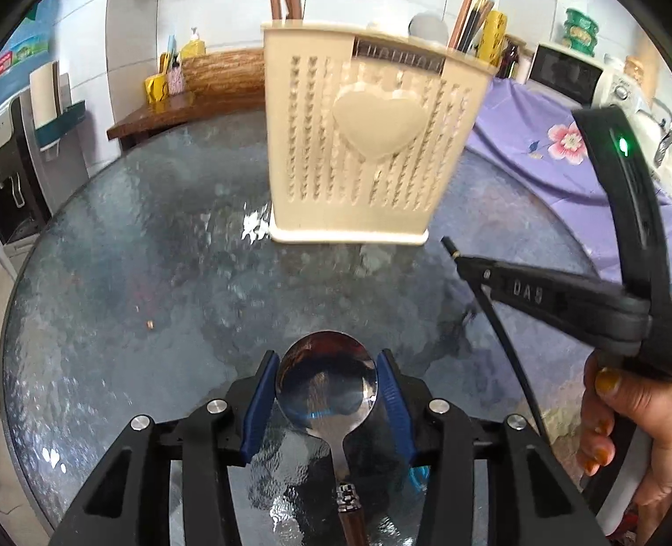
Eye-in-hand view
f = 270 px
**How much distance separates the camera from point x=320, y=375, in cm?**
Roughly 10.5 cm.

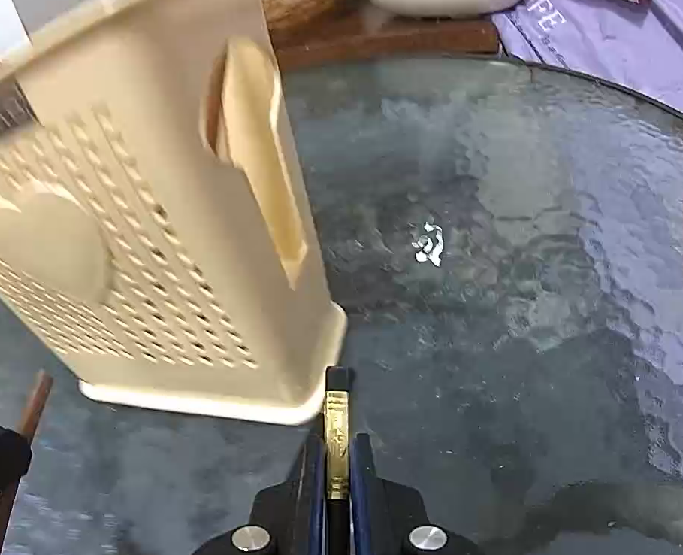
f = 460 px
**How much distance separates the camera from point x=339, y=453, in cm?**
Roughly 11.3 cm.

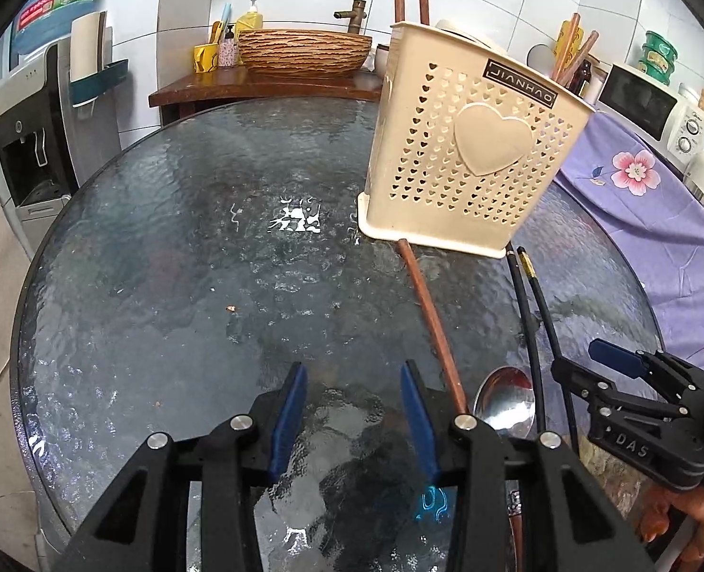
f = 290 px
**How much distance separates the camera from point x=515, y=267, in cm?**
Roughly 22.8 cm.

